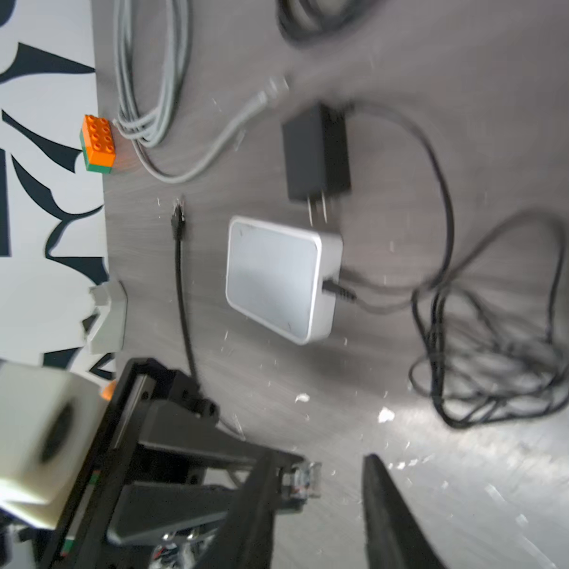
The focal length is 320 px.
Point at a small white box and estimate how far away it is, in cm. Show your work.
Pixel: (281, 259)
Edges: (273, 330), (287, 226)
Size in pixels = √((287 - 273)² + (330 - 226)²) = 105 px
Real size ≈ 7.1 cm
Depth = focal length × real size / size in pixels = 320 × 7.1 / 105 = 21.6 cm
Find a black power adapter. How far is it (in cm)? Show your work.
Pixel: (316, 155)
Edges: (285, 165), (348, 159)
Size in pixels = √((348 - 285)² + (165 - 159)²) = 63 px
Real size ≈ 4.0 cm
Depth = focal length × real size / size in pixels = 320 × 4.0 / 63 = 20.3 cm
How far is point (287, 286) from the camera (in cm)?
22.0
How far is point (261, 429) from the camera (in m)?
0.293
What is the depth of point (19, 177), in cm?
54.4
